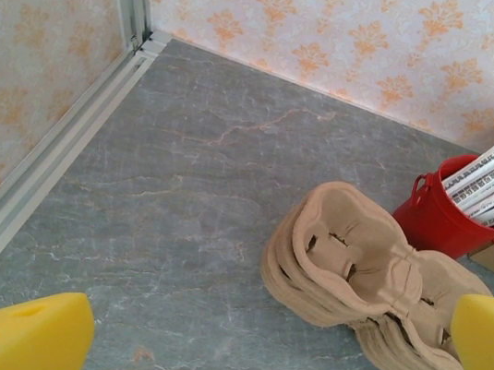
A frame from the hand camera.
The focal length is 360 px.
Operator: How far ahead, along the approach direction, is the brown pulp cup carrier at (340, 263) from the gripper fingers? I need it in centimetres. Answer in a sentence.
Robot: Ignoring sideways offset, the brown pulp cup carrier at (340, 263) is ahead of the fingertips along the gripper's pointing direction by 20.0 cm.
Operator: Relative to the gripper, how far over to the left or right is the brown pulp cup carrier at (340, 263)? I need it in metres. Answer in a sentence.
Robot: Measured sideways from the fingers, the position of the brown pulp cup carrier at (340, 263) is 0.064 m right.
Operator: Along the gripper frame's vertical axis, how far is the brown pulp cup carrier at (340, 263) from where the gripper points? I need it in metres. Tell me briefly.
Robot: It's 0.148 m down in the gripper's frame.
